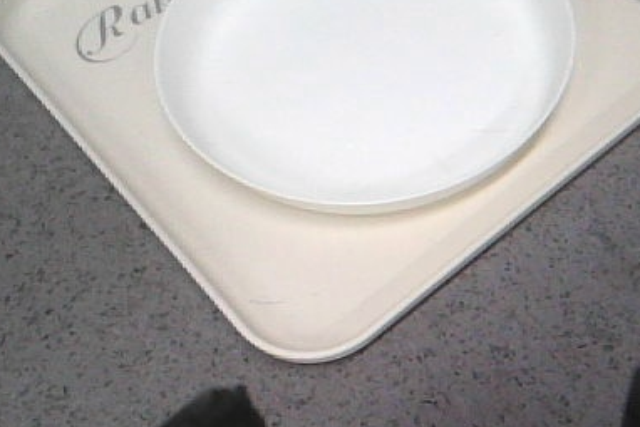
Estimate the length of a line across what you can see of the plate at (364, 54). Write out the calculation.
Real span ≈ 18.4 cm
Opposite edges: (154, 54), (573, 54)
Span in pixels = 573 − 154 = 419 px
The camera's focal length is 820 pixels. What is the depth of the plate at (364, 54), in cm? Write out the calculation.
Distance = focal length × real span ÷ span in pixels = 820 × 18.4 ÷ 419 = 36.0 cm
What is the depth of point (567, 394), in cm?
29.8
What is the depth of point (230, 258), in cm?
33.0
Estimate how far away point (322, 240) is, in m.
0.33
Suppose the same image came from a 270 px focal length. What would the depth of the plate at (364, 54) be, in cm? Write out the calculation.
Distance = focal length × real span ÷ span in pixels = 270 × 18.4 ÷ 419 = 11.9 cm
